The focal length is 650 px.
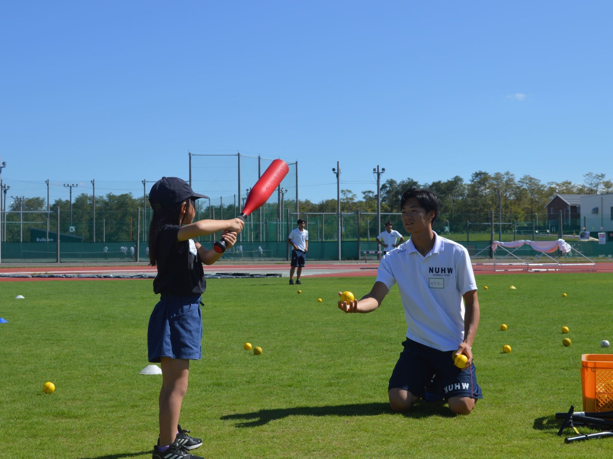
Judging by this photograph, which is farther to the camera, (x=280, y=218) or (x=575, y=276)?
(x=280, y=218)

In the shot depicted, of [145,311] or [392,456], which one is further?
[145,311]

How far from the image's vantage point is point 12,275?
25.5 metres

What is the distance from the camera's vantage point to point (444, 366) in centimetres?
553

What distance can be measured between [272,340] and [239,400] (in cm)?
321

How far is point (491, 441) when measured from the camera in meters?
4.53

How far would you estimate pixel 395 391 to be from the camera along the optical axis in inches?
213

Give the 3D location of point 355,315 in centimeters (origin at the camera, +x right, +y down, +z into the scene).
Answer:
(90, 158, 1198)

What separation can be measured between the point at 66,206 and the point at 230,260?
18.0 meters

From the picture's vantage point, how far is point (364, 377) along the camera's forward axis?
22.0ft

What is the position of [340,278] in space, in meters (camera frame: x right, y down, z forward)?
(1.19, 1.70, 22.81)

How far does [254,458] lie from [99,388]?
265cm

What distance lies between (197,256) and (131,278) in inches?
786

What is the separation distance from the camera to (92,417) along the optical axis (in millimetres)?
5347

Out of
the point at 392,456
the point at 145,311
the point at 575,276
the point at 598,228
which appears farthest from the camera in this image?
the point at 598,228

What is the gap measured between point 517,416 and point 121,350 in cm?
517

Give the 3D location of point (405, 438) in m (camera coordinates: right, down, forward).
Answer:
(0.70, 1.48, 4.61)

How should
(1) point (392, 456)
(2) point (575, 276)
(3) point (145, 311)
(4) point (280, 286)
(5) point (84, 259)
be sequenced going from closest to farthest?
(1) point (392, 456) → (3) point (145, 311) → (4) point (280, 286) → (2) point (575, 276) → (5) point (84, 259)

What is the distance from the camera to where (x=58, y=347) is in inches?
340

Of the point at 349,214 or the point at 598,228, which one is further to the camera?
the point at 598,228

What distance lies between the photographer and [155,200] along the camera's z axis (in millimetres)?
4400

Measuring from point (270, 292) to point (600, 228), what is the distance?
44.1m

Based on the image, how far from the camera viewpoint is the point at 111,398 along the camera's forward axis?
5909mm
